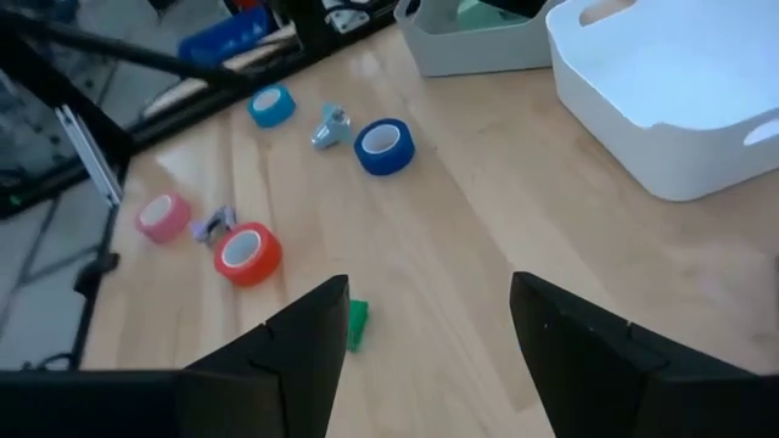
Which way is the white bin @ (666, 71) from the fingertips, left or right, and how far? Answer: right: 24.7 cm
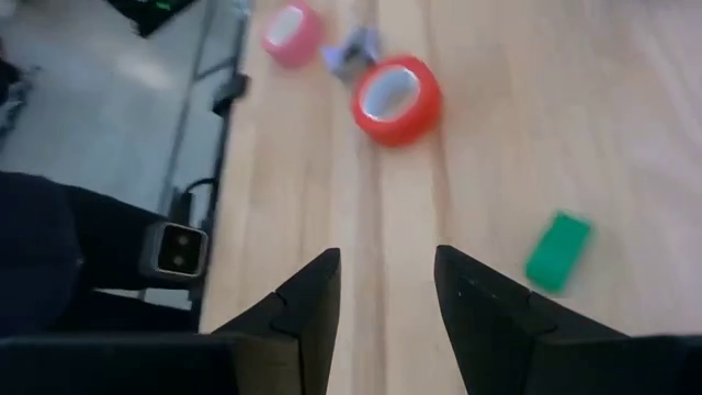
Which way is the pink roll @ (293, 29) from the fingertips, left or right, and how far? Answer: left: 6.8 cm
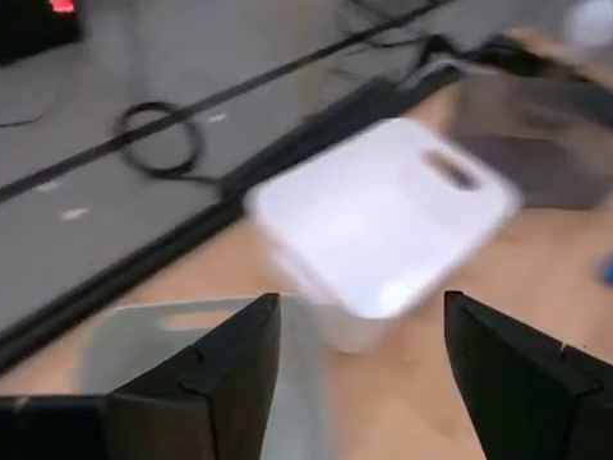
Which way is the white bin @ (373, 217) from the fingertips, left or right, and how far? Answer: right: 4.1 cm
